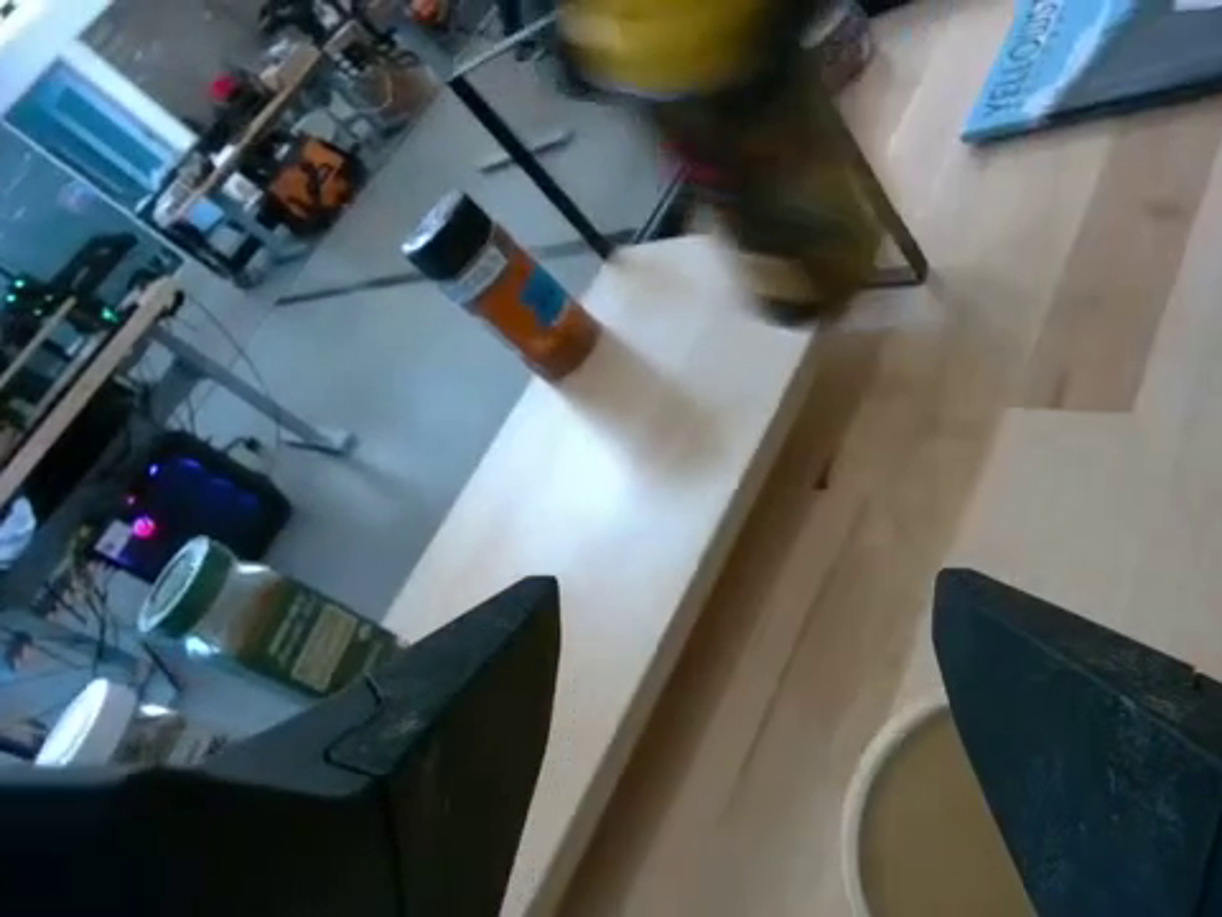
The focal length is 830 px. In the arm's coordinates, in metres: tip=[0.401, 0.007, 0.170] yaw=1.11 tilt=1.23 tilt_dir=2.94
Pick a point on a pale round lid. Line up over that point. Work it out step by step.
Pale round lid: pixel (899, 803)
Going straight down, the gripper lands at: (947, 800)
Gap right in the picture ≈ -0.008 m
Gap up in the picture ≈ 0.001 m
Picture right, in the arm's axes = (cos(yaw), sin(yaw)) = (cos(1.11), sin(1.11)) = (0.445, 0.896)
Picture up, in the arm's axes = (-sin(yaw), cos(yaw)) = (-0.896, 0.445)
Move = gap right × picture right + gap up × picture up = -0.008 × (0.445, 0.896) + 0.001 × (-0.896, 0.445) = (-0.004, -0.007) m
Target = tip + move = (0.401, 0.007) + (-0.004, -0.007) = (0.397, 0.000) m
Distance to move = √((-0.004)² + (-0.007)²) = 0.008 m
Lined up before the move (within 0.02 m)? 0.008 < 0.02, so yes
